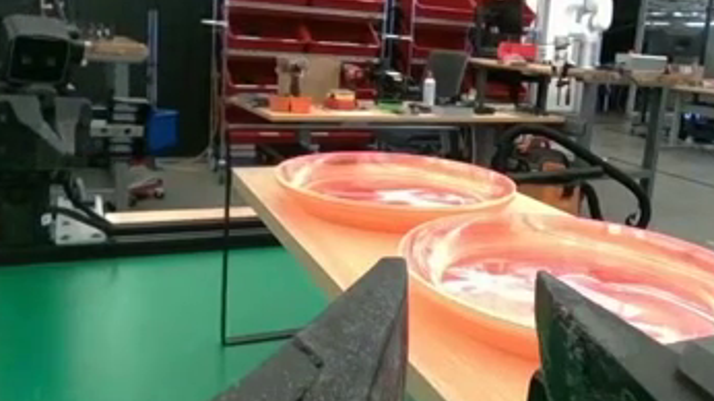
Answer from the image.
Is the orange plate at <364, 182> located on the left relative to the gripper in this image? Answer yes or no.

yes

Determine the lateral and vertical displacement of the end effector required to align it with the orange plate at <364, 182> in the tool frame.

left by 1.4 in, down by 4.9 in

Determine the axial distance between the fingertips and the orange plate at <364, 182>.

~13.9 in

